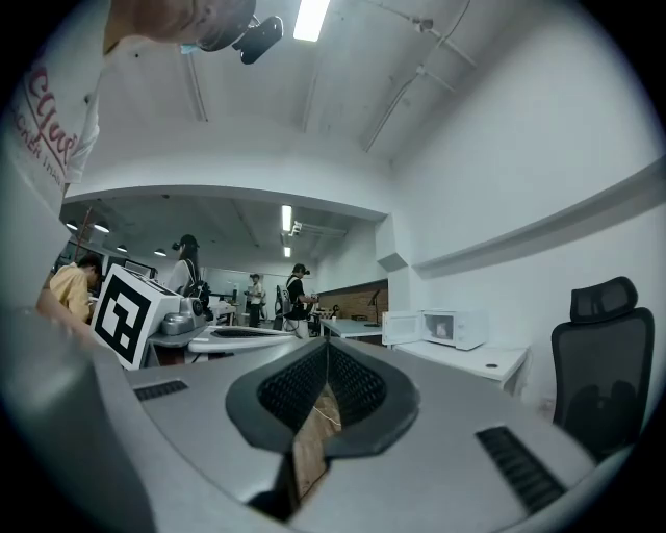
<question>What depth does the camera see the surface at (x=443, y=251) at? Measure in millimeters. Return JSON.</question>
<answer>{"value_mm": 1240}</answer>
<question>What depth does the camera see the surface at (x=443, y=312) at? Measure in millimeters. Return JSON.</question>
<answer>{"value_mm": 984}</answer>
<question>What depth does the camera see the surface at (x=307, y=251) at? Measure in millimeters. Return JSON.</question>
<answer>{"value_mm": 6350}</answer>
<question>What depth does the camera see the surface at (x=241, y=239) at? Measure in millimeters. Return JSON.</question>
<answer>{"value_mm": 5694}</answer>
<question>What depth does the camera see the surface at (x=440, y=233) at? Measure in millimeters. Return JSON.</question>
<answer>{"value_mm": 1286}</answer>
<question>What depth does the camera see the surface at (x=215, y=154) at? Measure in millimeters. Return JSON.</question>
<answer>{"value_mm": 1402}</answer>
